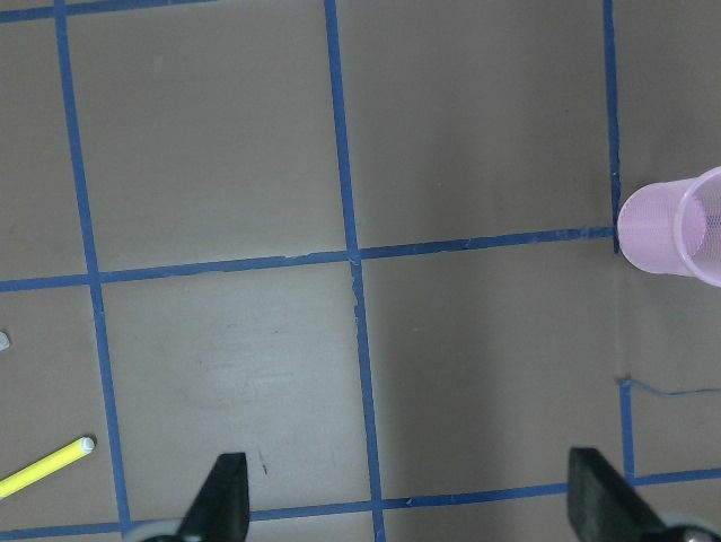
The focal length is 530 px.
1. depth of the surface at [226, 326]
19.3 inches, roughly.
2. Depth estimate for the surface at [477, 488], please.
Roughly 19.9 inches from the viewpoint.
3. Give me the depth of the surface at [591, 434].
Close to 19.3 inches.
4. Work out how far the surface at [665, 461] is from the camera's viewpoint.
Estimated at 19.4 inches.
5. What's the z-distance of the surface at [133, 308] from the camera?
The depth is 19.2 inches.
